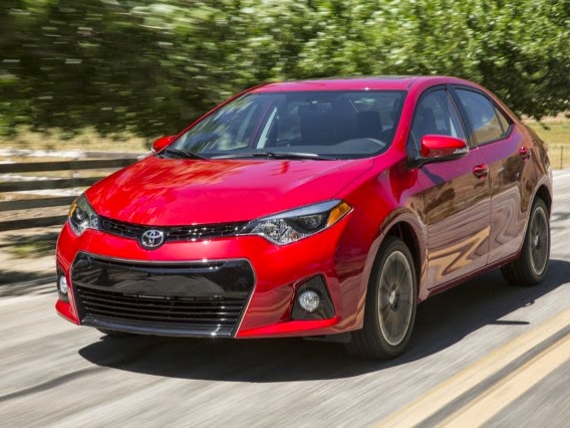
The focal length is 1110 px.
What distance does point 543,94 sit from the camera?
27.5 metres

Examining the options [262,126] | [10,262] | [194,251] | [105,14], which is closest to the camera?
[194,251]

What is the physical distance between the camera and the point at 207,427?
486cm

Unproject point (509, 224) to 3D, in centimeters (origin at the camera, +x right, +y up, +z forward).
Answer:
(159, -7, 789)

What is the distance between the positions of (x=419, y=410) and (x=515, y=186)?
10.7ft

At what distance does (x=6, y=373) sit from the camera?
19.5 feet

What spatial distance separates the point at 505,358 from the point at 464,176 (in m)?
1.36

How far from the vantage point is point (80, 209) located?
619cm

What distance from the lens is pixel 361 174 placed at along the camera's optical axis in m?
5.99

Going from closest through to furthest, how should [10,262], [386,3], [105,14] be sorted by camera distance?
[105,14] → [10,262] → [386,3]

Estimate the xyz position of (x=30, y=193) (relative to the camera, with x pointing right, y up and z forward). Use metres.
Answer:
(-4.70, 0.38, 20.41)

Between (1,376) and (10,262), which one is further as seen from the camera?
(10,262)

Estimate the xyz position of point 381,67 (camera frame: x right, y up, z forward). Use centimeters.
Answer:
(139, 210, 1597)

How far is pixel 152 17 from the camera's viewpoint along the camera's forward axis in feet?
31.6

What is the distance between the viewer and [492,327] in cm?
713

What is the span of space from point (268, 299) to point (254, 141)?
1.65 meters

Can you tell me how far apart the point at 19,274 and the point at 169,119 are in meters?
2.47

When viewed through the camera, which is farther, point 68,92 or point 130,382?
point 68,92

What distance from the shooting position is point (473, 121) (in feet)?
25.4

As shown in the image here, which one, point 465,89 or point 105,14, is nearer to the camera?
point 465,89

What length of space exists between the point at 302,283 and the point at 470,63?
1658 cm

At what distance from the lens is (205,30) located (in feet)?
35.2

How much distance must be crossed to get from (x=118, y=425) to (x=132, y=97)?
259 inches
